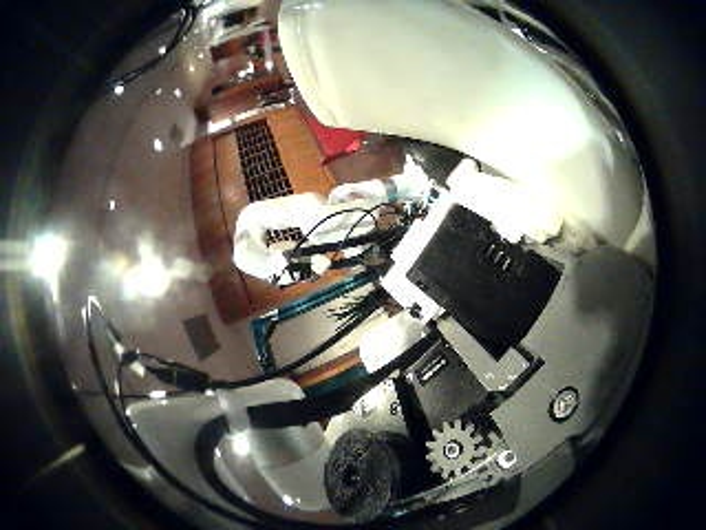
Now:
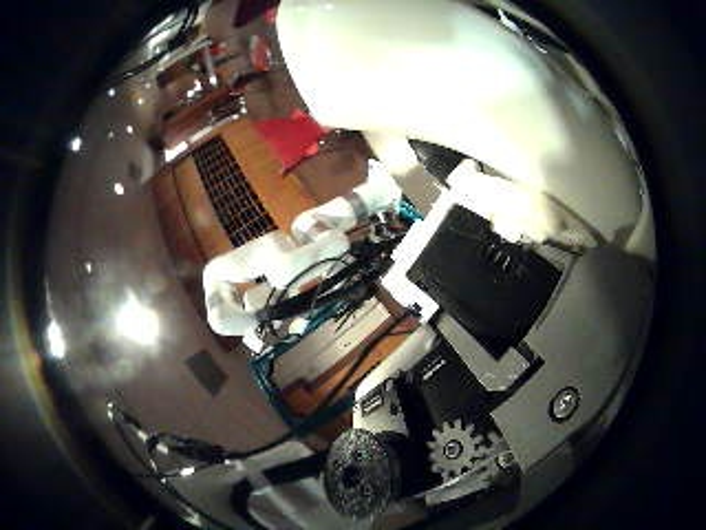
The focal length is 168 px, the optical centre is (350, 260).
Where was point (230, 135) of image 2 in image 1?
[275, 121]
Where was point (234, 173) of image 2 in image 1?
[273, 158]
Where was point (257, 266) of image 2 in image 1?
[292, 214]
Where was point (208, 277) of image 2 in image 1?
[242, 219]
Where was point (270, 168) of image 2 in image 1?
[307, 159]
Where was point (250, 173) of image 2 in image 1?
[287, 160]
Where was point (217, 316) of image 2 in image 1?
[242, 251]
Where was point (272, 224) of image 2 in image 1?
hidden
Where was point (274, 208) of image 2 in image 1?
hidden
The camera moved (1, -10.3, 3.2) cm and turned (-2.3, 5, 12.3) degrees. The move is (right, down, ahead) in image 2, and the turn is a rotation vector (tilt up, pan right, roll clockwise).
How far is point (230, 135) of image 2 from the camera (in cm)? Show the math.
In image 1: (275, 121)
Lens distortion: too large to triangulate
Depth by eye ≈ 270.2 cm
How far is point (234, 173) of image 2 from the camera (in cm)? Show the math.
In image 1: (273, 158)
Lens distortion: too large to triangulate
Depth by eye ≈ 274.3 cm
